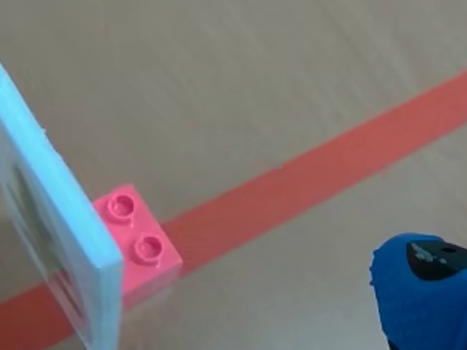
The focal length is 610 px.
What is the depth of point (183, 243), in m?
0.215
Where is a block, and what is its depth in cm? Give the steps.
Pixel: (154, 262)
Edges: (108, 194), (157, 291)
Span in the image = sqrt((157 - 108)^2 + (291 - 194)^2) = 109 px
Physical span ≈ 3.6 cm
Depth = focal length * physical span / span in the image = 610 * 3.6 / 109 = 20.1 cm
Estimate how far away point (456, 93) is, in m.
0.254
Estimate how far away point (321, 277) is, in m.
0.216
